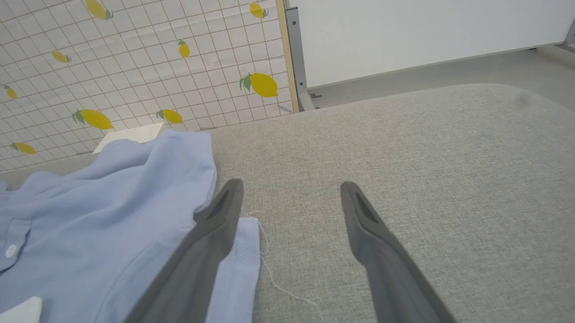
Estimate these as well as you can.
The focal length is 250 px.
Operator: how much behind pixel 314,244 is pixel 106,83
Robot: 20.3 inches
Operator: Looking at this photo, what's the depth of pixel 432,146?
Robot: 9.7 inches
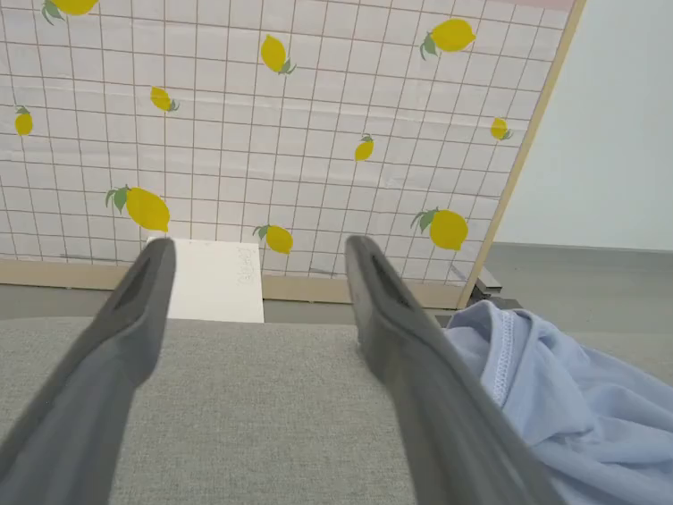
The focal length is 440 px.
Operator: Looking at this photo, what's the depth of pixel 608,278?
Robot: 46.8 inches
